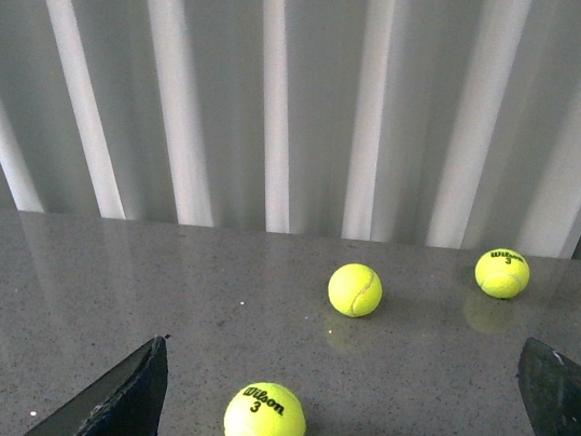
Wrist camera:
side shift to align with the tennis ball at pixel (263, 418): 0.038 m left
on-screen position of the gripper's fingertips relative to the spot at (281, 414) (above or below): above
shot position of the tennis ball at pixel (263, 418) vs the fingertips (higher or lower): lower
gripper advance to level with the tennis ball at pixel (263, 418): 0.157 m
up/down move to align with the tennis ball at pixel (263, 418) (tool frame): 0.206 m down
